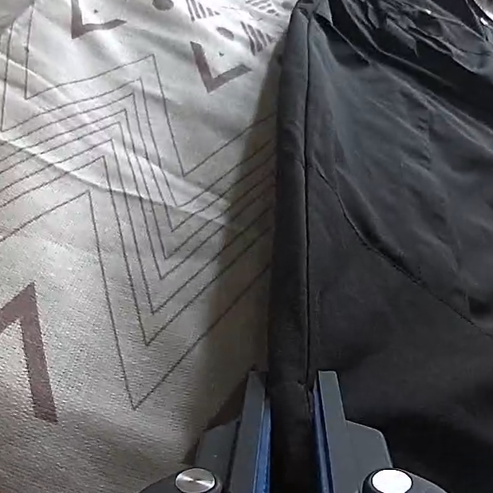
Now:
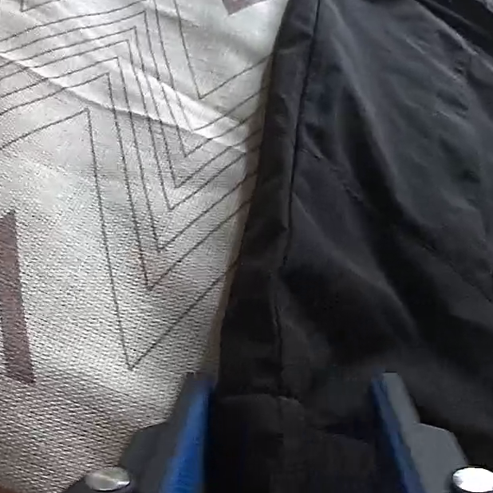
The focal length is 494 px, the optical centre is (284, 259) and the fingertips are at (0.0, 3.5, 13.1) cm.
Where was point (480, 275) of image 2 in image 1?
[456, 299]
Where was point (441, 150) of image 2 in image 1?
[410, 194]
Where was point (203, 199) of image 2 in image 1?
[188, 267]
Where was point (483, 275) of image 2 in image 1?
[459, 299]
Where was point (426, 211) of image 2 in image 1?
[403, 244]
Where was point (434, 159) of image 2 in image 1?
[405, 201]
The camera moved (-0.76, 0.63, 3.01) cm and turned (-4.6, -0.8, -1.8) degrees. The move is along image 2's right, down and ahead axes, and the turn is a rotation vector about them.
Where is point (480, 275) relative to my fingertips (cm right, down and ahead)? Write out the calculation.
Same point in image 1: (456, 299)
Lens distortion: too large to triangulate
Depth by eye ≈ 18.1 cm
Right of the camera ≈ 7.6 cm
Down from the camera ≈ 0.6 cm
Offset = (right, down, depth) − fingertips = (7.6, 0.6, 18.1) − (0.0, 3.5, 13.1) = (7.6, -2.9, 5.0) cm
Between the fingers? no
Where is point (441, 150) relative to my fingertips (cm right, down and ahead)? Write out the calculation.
Same point in image 1: (410, 194)
Lens distortion: too large to triangulate
Depth by eye ≈ 21.3 cm
Right of the camera ≈ 7.1 cm
Down from the camera ≈ -5.0 cm
Offset = (right, down, depth) − fingertips = (7.1, -5.0, 21.3) − (0.0, 3.5, 13.1) = (7.1, -8.5, 8.2) cm
Between the fingers? no
